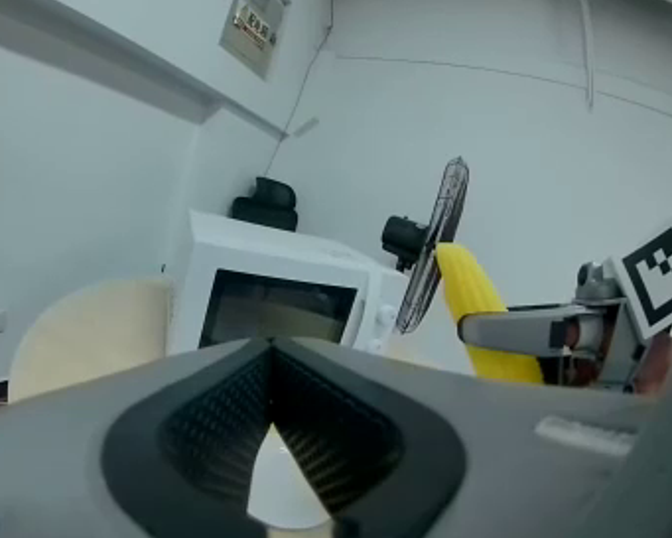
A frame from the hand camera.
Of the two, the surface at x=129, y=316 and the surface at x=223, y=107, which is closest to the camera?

Going with the surface at x=129, y=316.

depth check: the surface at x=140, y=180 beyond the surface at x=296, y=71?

no

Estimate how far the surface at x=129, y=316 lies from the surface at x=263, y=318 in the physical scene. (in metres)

Looks like 0.33 m.

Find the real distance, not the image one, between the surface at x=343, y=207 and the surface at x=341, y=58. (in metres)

roughly 1.03 m

